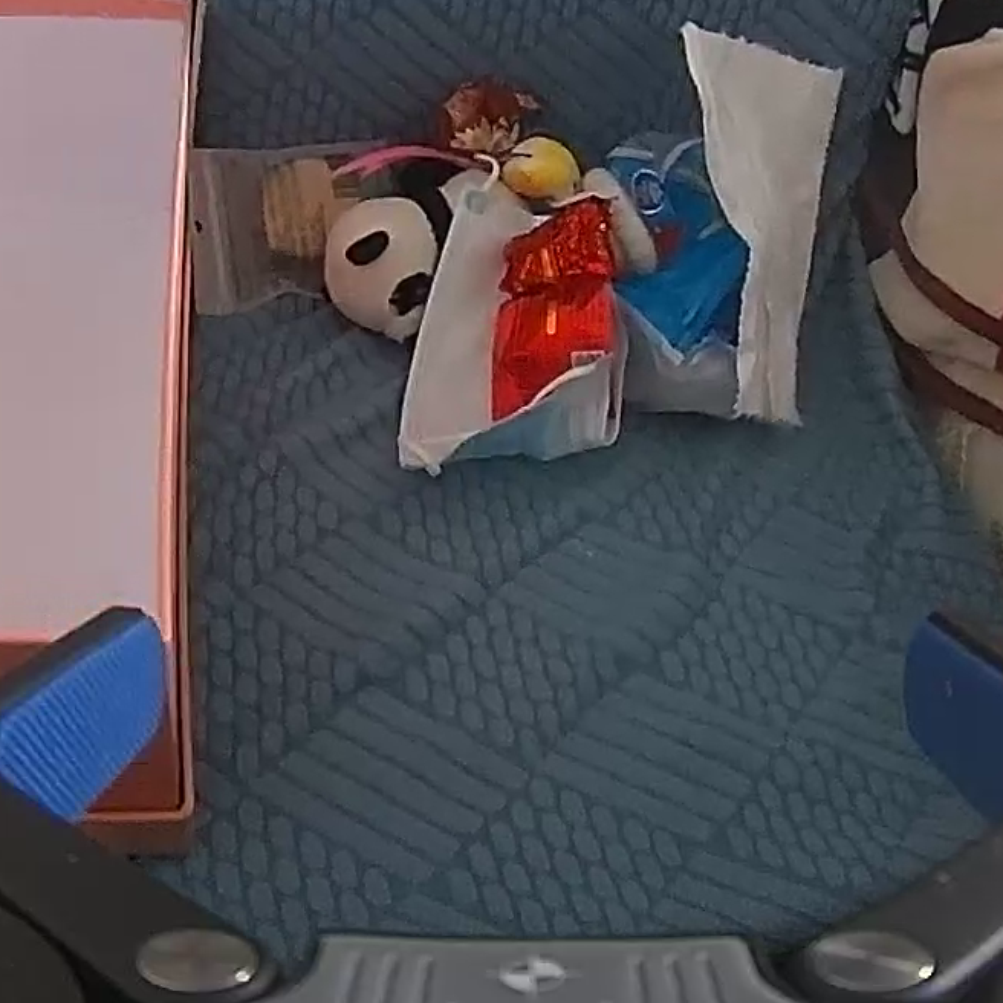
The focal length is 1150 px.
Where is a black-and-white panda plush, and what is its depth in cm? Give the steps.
Pixel: (384, 275)
Opposite edges: (329, 228), (437, 258)
Size in the image = sqrt((437 - 329)^2 + (258 - 228)^2) = 112 px
True size: about 5.1 cm
Distance from the camera = focal length * true size / size in the image = 1150 * 5.1 / 112 = 52.4 cm
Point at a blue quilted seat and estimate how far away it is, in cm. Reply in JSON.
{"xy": [542, 589], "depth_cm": 45.4}
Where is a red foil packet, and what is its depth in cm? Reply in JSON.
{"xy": [560, 314], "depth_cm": 49.7}
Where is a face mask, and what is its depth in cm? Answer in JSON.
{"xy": [457, 375], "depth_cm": 50.9}
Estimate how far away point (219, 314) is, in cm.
52.3
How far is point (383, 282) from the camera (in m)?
0.51
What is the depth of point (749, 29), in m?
0.56
